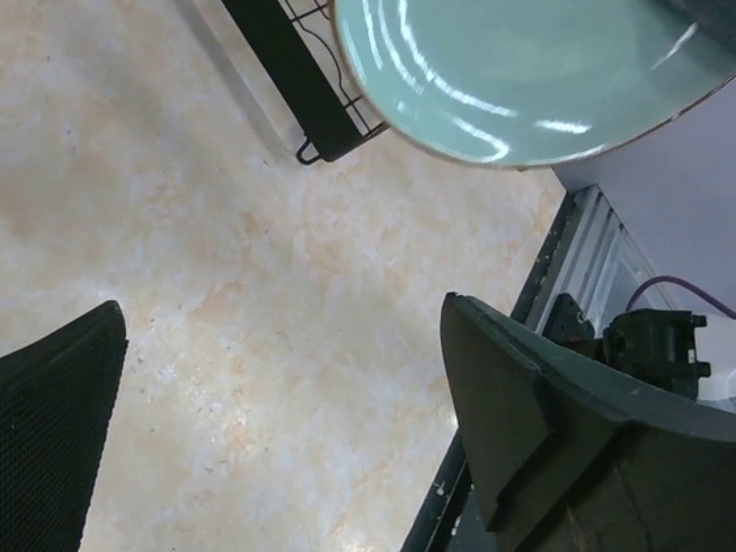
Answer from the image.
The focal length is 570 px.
Which half of a mirrored copy of this photo contains the part of the mint-green plate at column 522, row 63, right or left? left
Would cropping away the left half of the photo leave the part of the mint-green plate at column 522, row 63 in it? yes
